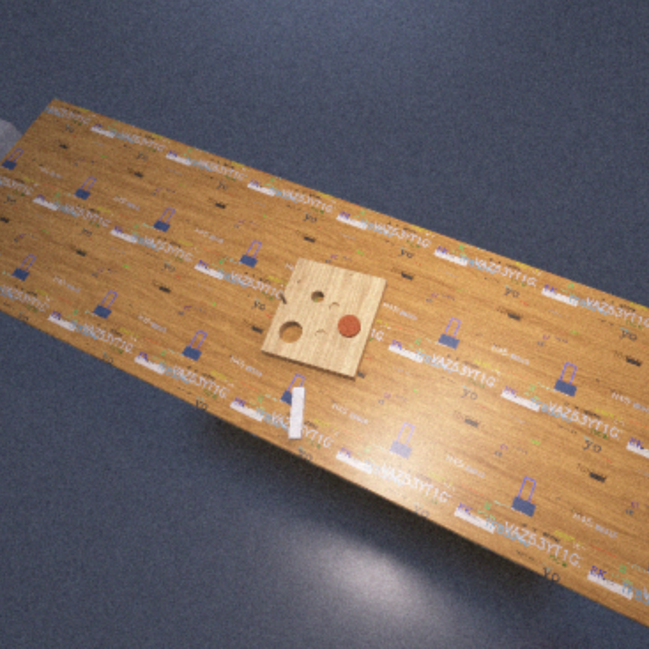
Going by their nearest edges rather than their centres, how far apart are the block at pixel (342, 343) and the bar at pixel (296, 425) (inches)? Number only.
1.7
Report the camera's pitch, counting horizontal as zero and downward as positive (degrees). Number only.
66
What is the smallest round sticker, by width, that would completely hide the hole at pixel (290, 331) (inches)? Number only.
1.8
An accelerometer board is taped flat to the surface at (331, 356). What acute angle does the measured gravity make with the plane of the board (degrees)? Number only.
90
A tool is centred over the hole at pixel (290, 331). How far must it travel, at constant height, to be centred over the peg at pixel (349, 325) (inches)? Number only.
4.5
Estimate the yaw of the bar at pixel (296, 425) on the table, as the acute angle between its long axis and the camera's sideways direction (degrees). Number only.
86
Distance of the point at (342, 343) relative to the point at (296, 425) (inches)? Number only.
6.8
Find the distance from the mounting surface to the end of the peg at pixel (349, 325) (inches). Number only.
0.4
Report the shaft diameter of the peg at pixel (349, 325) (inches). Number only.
1.7
